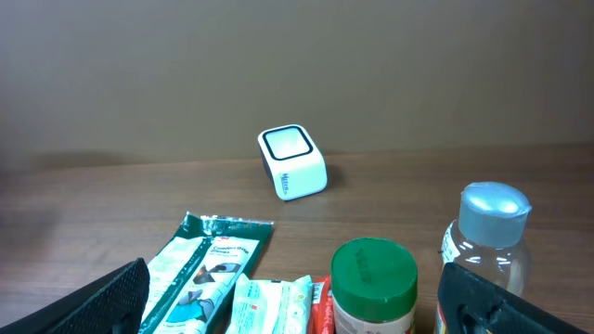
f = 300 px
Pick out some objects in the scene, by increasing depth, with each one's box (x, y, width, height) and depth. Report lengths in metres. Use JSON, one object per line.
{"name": "clear plastic bottle", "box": [434, 182, 98, 152], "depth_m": 0.156}
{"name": "jar with green lid", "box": [331, 238, 87, 96], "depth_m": 0.209}
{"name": "red packet", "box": [307, 276, 27, 58], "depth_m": 0.273}
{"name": "white and green packet", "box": [226, 274, 87, 60], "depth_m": 0.281}
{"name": "white and green packet", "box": [139, 212, 134, 122], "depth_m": 0.340}
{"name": "white cube device", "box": [258, 124, 70, 76], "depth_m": 0.478}

